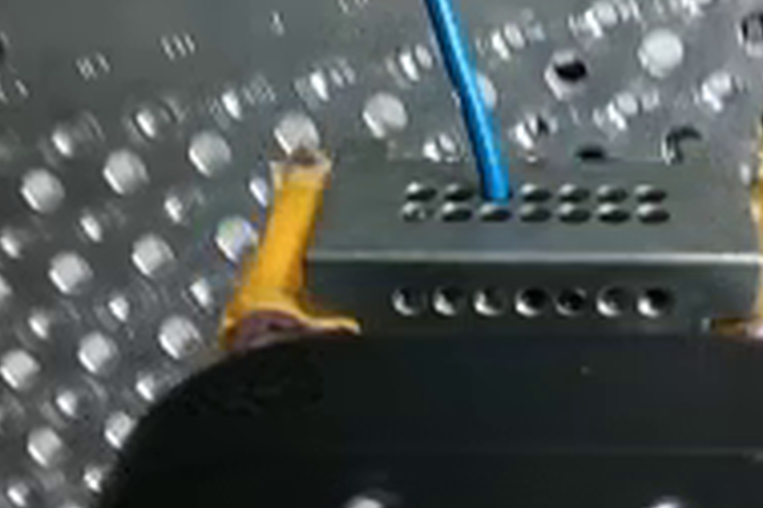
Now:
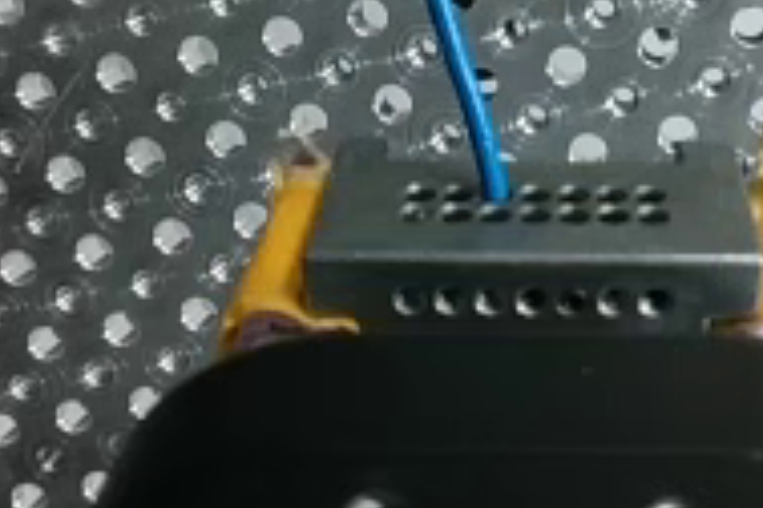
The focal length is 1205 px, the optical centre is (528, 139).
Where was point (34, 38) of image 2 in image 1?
[154, 202]
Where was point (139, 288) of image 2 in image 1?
hidden
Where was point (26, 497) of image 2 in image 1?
out of view
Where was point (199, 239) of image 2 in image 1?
hidden
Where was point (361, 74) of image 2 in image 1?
hidden
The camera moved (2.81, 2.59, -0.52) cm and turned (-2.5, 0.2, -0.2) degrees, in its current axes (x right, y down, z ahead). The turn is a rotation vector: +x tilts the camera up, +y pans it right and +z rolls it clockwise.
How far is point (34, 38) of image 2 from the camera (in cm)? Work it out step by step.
Match in image 1: (154, 202)
Lens distortion: small
With the camera's turn undone = (154, 202) rotated by (2.5, -0.2, 0.2) degrees = (150, 148)
Disparity in x = 150 - 34 = 116 px
Pixels from centre = 150 - 528 = -378 px
Depth = (focal length * move right - pixels from centre * move ahead) / disparity = (1205 * 2.81 - (-378) * (-0.52)) / 116 = (3386.05 - 196.56) / 116 = 3189.49 / 116 = 27.5 cm
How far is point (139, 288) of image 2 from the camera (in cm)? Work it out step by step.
Match in image 1: hidden, so can't triangulate
Depth by eye ~ 29.1 cm
